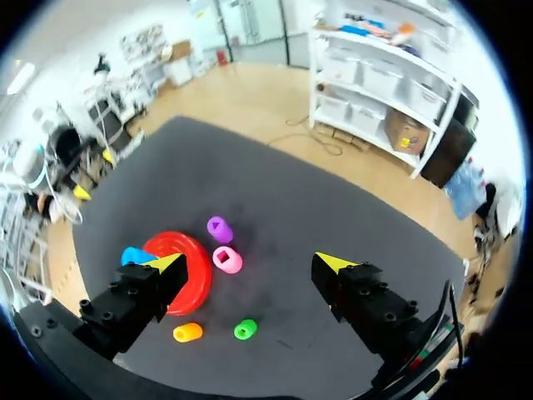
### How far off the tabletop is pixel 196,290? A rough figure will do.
Its height is 2 cm.

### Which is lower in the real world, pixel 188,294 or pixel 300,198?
It's pixel 300,198.

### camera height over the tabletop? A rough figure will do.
It's 31 cm up.

